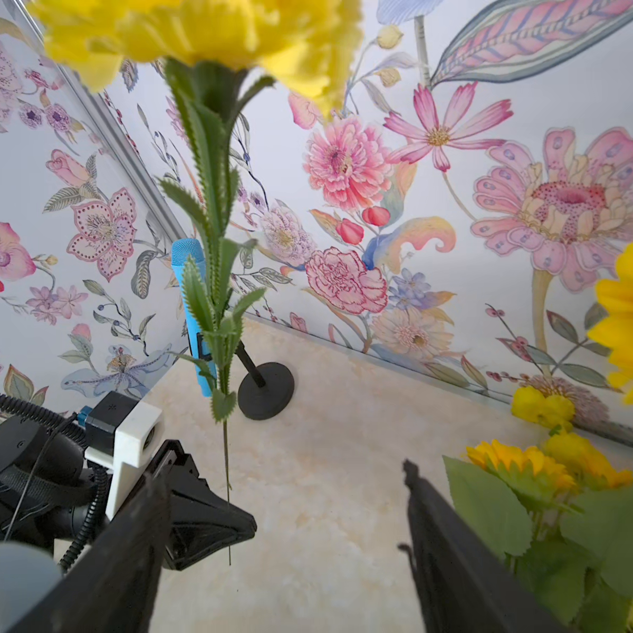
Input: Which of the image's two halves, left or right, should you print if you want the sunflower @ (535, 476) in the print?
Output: right
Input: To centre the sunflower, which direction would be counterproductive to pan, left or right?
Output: left
